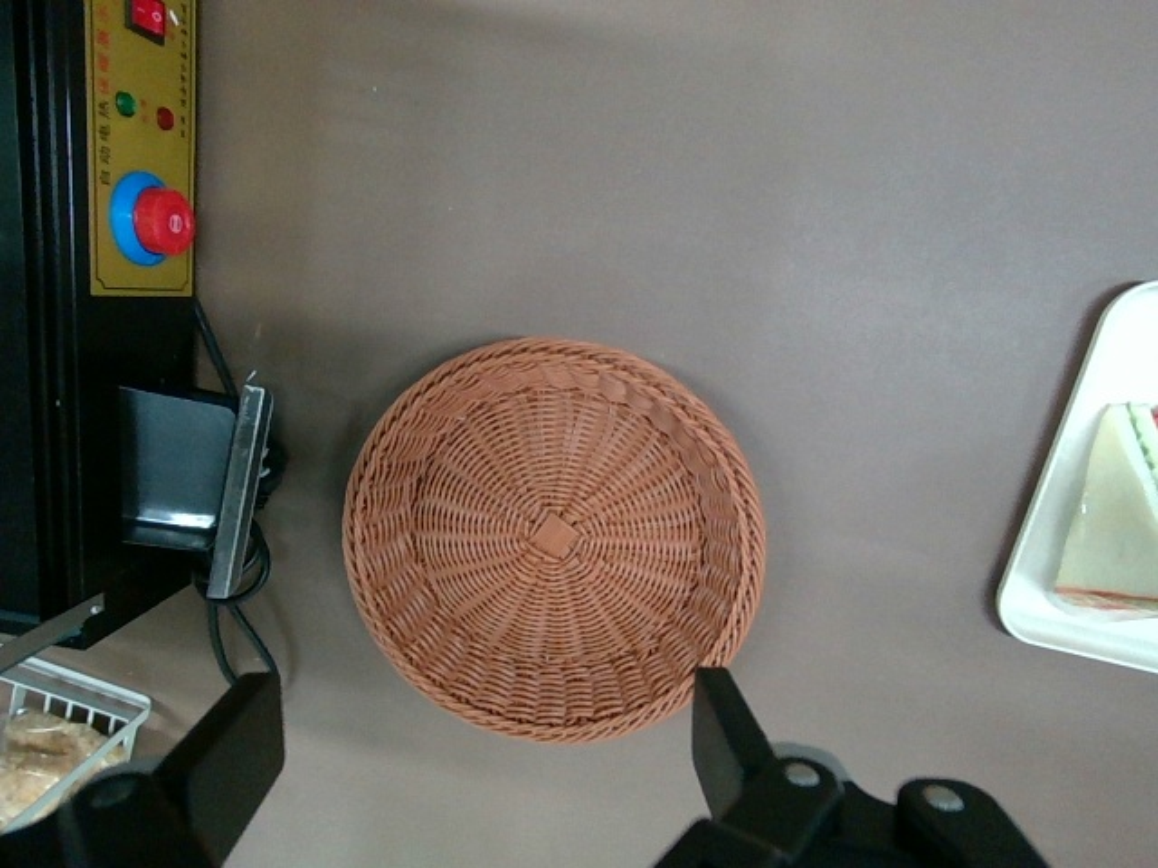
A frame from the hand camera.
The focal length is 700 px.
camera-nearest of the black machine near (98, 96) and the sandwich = the black machine
